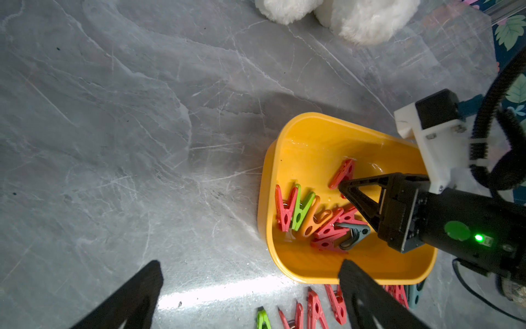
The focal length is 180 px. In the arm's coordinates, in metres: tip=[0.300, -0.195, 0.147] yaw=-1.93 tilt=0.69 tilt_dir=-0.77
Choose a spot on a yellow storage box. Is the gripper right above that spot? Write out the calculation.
Yellow storage box: pixel (313, 148)
Going straight down, the gripper lands at: (219, 227)
Gap right in the picture ≈ 0.129 m
Gap up in the picture ≈ 0.098 m
Picture right, in the arm's axes = (cos(yaw), sin(yaw)) = (cos(-1.93), sin(-1.93)) = (-0.352, -0.936)
Picture up, in the arm's axes = (-sin(yaw), cos(yaw)) = (0.936, -0.352)
Move = gap right × picture right + gap up × picture up = 0.129 × (-0.352, -0.936) + 0.098 × (0.936, -0.352) = (0.046, -0.155) m
Goal = tip + move = (0.300, -0.195) + (0.046, -0.155) = (0.346, -0.350) m
Distance to move = √(0.046² + (-0.155)²) = 0.162 m
Lined up (within 0.02 m)? 0.162 ≥ 0.02, so no
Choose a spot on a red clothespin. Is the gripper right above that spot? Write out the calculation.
Red clothespin: pixel (343, 174)
Going straight down, the gripper lands at: (219, 227)
Gap right in the picture ≈ 0.176 m
Gap up in the picture ≈ 0.064 m
Picture right, in the arm's axes = (cos(yaw), sin(yaw)) = (cos(-1.93), sin(-1.93)) = (-0.352, -0.936)
Picture up, in the arm's axes = (-sin(yaw), cos(yaw)) = (0.936, -0.352)
Move = gap right × picture right + gap up × picture up = 0.176 × (-0.352, -0.936) + 0.064 × (0.936, -0.352) = (-0.002, -0.187) m
Goal = tip + move = (0.300, -0.195) + (-0.002, -0.187) = (0.298, -0.382) m
Distance to move = √((-0.002)² + (-0.187)²) = 0.187 m
Lined up (within 0.02 m)? 0.187 ≥ 0.02, so no
